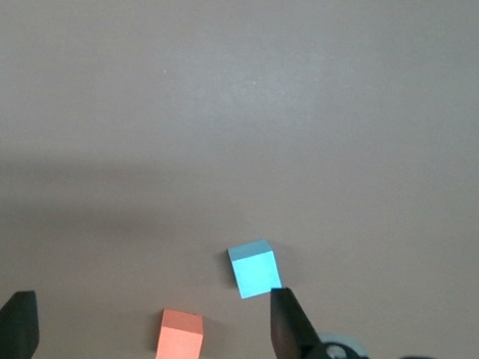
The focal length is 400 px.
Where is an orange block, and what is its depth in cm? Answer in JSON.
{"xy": [182, 327], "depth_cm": 58.9}
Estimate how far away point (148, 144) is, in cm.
61.2
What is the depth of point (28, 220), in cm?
62.3
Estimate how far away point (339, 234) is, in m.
0.620
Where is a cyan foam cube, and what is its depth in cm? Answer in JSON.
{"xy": [253, 260], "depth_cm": 56.9}
